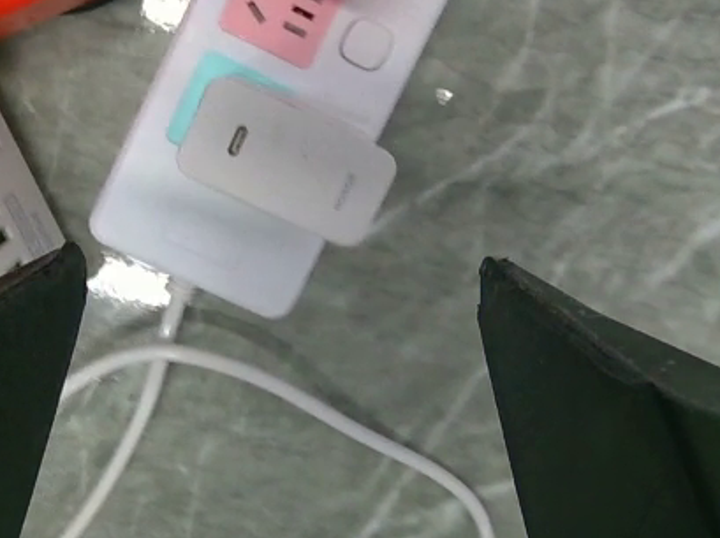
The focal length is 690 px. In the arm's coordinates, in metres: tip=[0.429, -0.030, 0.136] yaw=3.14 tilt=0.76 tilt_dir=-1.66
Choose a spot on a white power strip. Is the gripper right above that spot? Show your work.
White power strip: at (242, 254)
Spot straight below the gripper: (271, 205)
Offset right in the image: about -0.011 m
Offset up in the image: about -0.018 m
Image right, in the arm's axes = (cos(yaw), sin(yaw)) = (cos(3.14), sin(3.14)) = (-1.000, 0.002)
Image up, in the arm's axes = (-sin(yaw), cos(yaw)) = (-0.002, -1.000)
Move = offset right * image right + offset up * image up = -0.011 * (-1.000, 0.002) + (-0.018) * (-0.002, -1.000) = (0.011, 0.018) m
New position = tip + move = (0.429, -0.030) + (0.011, 0.018) = (0.440, -0.012) m
Length of the move = sqrt(0.011^2 + 0.018^2) = 0.021 m
Lined up (within 0.02 m)? 0.021 >= 0.02, so no
